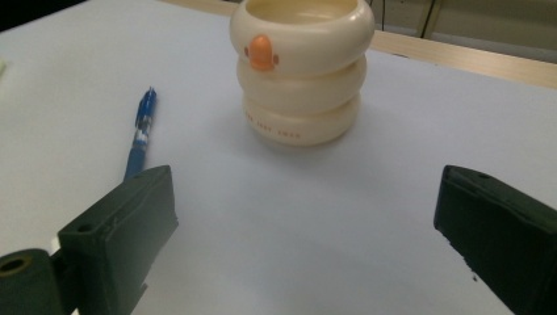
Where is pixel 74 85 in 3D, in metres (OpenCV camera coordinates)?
(-0.233, -0.083, 0.324)

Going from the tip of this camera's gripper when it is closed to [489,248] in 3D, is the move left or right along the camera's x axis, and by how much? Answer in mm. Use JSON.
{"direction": "right", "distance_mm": 45}

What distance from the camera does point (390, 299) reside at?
6.16 inches

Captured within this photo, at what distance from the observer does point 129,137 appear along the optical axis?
26.0cm

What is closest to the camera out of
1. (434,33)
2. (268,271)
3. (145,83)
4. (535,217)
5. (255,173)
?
(535,217)

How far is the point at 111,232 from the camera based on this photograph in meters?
0.060

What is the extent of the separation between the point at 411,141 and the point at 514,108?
110mm

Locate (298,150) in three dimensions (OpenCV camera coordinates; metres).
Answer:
(0.018, -0.007, 0.237)

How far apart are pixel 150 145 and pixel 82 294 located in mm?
208

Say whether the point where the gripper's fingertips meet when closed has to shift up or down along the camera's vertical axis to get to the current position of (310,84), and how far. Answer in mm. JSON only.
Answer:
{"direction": "up", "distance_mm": 58}

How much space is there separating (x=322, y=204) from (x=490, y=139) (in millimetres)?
154

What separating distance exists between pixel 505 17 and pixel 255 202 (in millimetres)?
1420

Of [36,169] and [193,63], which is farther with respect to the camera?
[193,63]

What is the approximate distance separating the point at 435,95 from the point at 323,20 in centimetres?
14.1

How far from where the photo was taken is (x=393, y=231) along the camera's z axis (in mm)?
184

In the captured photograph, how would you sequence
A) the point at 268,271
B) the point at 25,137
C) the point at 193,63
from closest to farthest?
the point at 268,271, the point at 25,137, the point at 193,63

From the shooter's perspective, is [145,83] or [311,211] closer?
[311,211]

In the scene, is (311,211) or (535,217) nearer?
(535,217)

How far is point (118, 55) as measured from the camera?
0.369 metres

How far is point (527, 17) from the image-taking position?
42.86 inches

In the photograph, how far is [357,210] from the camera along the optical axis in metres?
0.195

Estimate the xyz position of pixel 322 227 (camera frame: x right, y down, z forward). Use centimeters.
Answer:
(3.0, 4.6, 18.8)

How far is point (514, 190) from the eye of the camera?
7.2 cm

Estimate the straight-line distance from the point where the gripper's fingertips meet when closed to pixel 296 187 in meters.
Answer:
0.101

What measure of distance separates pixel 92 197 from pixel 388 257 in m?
0.214

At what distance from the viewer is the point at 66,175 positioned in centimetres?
23.2

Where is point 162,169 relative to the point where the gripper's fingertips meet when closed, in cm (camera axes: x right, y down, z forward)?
(-4.4, -0.5, -2.6)
